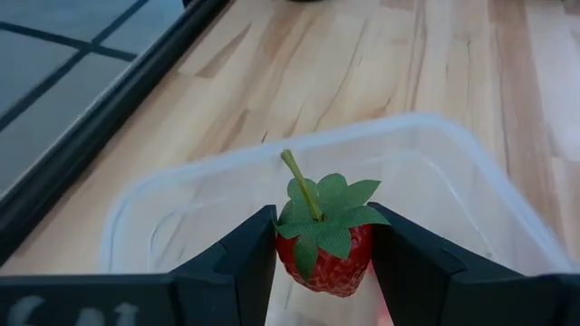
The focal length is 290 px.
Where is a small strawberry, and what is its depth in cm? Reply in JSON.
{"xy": [327, 218], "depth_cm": 9.0}
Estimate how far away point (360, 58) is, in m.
0.31
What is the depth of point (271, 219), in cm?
9.2
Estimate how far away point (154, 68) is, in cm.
28.3
